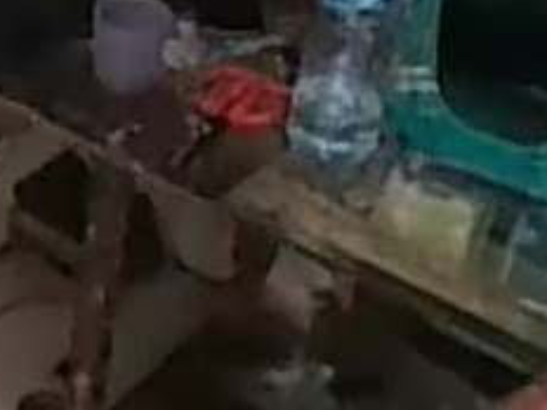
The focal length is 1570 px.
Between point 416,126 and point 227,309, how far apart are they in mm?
868

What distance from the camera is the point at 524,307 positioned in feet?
4.706

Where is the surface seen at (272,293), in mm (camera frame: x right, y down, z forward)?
(-3, 130, 2364)

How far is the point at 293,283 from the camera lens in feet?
7.778

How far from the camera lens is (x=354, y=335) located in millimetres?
2326

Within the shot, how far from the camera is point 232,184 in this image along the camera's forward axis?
1526 mm

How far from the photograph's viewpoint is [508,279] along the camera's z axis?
1.427m

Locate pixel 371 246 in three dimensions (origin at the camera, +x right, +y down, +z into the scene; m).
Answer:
(0.090, 0.038, 1.505)

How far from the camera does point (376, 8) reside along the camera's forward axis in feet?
4.665

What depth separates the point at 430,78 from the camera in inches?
59.70

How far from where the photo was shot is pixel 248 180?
5.037ft

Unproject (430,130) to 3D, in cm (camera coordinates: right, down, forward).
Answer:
(14.7, -7.1, 152.4)

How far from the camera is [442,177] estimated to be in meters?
1.521
